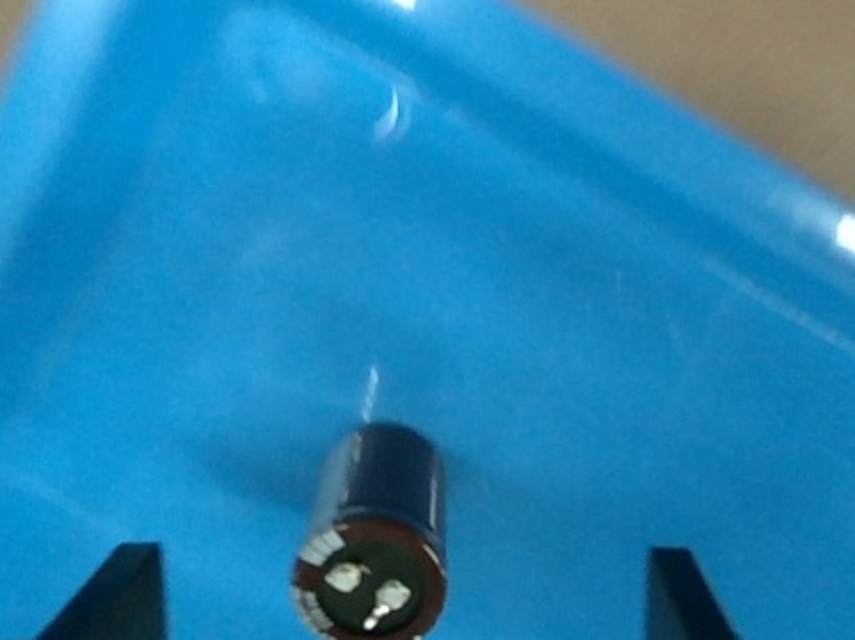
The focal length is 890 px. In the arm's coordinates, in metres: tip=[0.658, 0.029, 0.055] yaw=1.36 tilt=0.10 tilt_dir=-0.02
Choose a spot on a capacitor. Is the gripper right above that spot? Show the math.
Capacitor: at (369, 584)
Going straight down, the gripper lands at: (405, 585)
Error right in the image ≈ -0.006 m
Error up in the image ≈ 0.001 m
Image right, in the arm's axes = (cos(yaw), sin(yaw)) = (cos(1.36), sin(1.36)) = (0.209, 0.978)
Image up, in the arm's axes = (-sin(yaw), cos(yaw)) = (-0.978, 0.209)
Move = error right × image right + error up × image up = -0.006 × (0.209, 0.978) + 0.001 × (-0.978, 0.209) = (-0.002, -0.006) m
Goal = tip + move = (0.658, 0.029) + (-0.002, -0.006) = (0.656, 0.023) m
Length of the move = √((-0.002)² + (-0.006)²) = 0.006 m
Lined up (within 0.02 m)? 0.006 < 0.02, so yes
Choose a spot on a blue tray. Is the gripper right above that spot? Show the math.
Blue tray: at (293, 190)
Going straight down, the gripper lands at: (405, 585)
Error right in the image ≈ -0.025 m
Error up in the image ≈ 0.072 m
Image right, in the arm's axes = (cos(yaw), sin(yaw)) = (cos(1.36), sin(1.36)) = (0.209, 0.978)
Image up, in the arm's axes = (-sin(yaw), cos(yaw)) = (-0.978, 0.209)
Move = error right × image right + error up × image up = -0.025 × (0.209, 0.978) + 0.072 × (-0.978, 0.209) = (-0.076, -0.009) m
Goal = tip + move = (0.658, 0.029) + (-0.076, -0.009) = (0.582, 0.020) m
Length of the move = √((-0.076)² + (-0.009)²) = 0.077 m
Lined up (within 0.02 m)? 0.077 ≥ 0.02, so no
